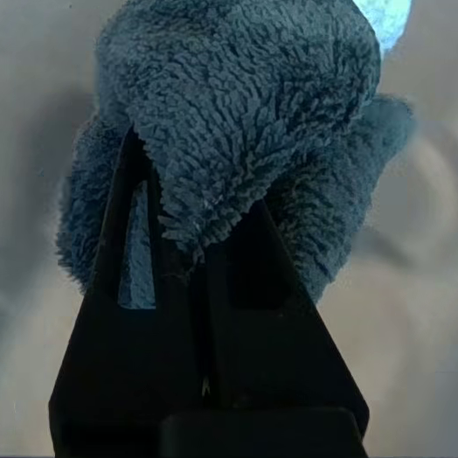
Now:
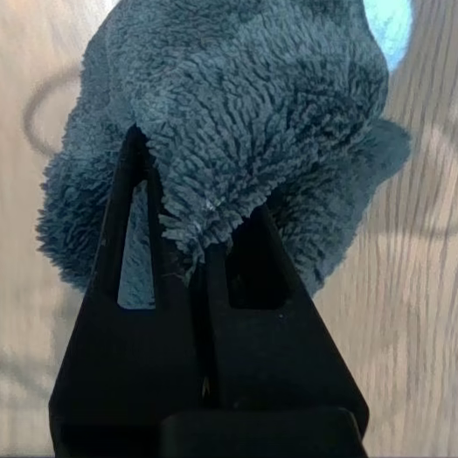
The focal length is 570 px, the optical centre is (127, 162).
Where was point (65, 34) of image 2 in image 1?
out of view
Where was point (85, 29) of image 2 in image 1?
out of view
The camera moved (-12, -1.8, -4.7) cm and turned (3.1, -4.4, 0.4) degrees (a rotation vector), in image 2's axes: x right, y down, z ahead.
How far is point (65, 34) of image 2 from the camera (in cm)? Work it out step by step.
In image 1: out of view, so can't triangulate
Depth by eye ≈ 37.1 cm
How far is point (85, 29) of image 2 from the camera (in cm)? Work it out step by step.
In image 1: out of view, so can't triangulate
Depth by eye ≈ 36.7 cm
